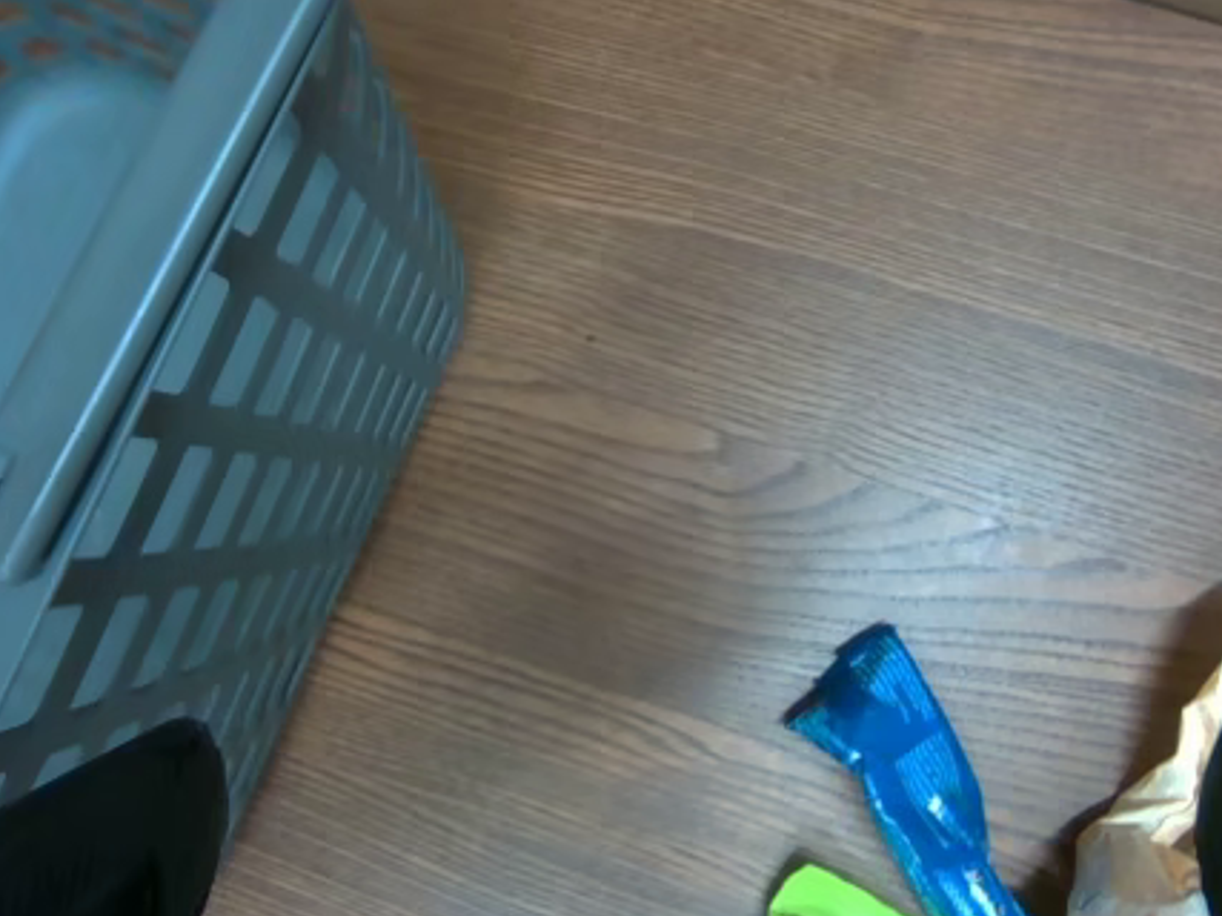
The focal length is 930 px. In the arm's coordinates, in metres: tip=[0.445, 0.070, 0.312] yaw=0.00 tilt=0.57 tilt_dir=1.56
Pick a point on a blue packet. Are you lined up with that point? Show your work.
Blue packet: at (868, 714)
Going straight down, the gripper lands at: (690, 608)
Offset right in the image ~ 0.073 m
Offset up in the image ~ -0.040 m
Image right, in the arm's axes = (cos(yaw), sin(yaw)) = (cos(0.00), sin(0.00)) = (1.000, 0.000)
Image up, in the arm's axes = (-sin(yaw), cos(yaw)) = (0.000, 1.000)
Move = offset right * image right + offset up * image up = 0.073 * (1.000, 0.000) + (-0.040) * (0.000, 1.000) = (0.073, -0.040) m
Goal = tip + move = (0.445, 0.070) + (0.073, -0.040) = (0.518, 0.030) m
Length of the move = sqrt(0.073**2 + (-0.040)**2) = 0.083 m
Lined up (within 0.02 m)? 0.083 >= 0.02, so no
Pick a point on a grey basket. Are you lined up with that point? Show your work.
Grey basket: at (124, 273)
Going straight down, the gripper lands at: (690, 608)
Offset right in the image ~ -0.089 m
Offset up in the image ~ 0.066 m
Image right, in the arm's axes = (cos(yaw), sin(yaw)) = (cos(0.00), sin(0.00)) = (1.000, 0.000)
Image up, in the arm's axes = (-sin(yaw), cos(yaw)) = (0.000, 1.000)
Move = offset right * image right + offset up * image up = -0.089 * (1.000, 0.000) + 0.066 * (0.000, 1.000) = (-0.089, 0.066) m
Goal = tip + move = (0.445, 0.070) + (-0.089, 0.066) = (0.356, 0.136) m
Length of the move = sqrt((-0.089)**2 + 0.066**2) = 0.111 m
Lined up (within 0.02 m)? 0.111 >= 0.02, so no
